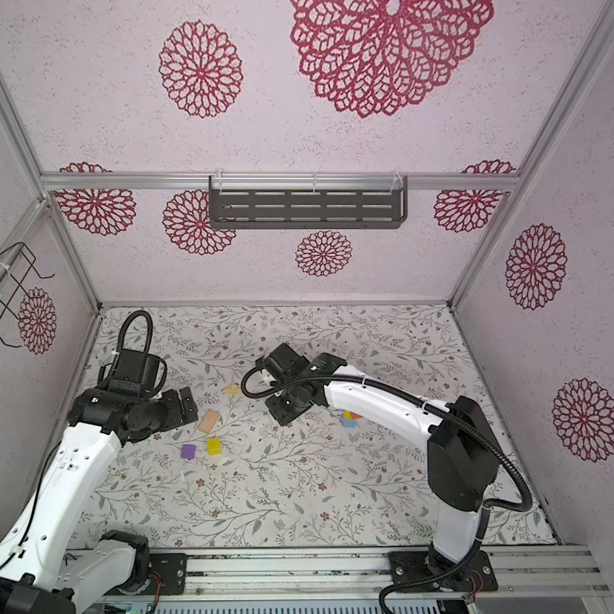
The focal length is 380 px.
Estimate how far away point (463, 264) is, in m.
1.178
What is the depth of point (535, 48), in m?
0.758
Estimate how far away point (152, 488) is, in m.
0.866
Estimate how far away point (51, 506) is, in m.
0.430
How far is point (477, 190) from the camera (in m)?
0.991
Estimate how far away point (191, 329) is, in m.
1.180
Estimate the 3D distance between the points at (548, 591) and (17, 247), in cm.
130.3
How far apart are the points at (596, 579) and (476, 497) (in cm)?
54.9
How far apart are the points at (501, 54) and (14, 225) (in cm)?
110.2
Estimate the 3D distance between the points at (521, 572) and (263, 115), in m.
1.107
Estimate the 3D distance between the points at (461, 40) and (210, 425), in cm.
98.1
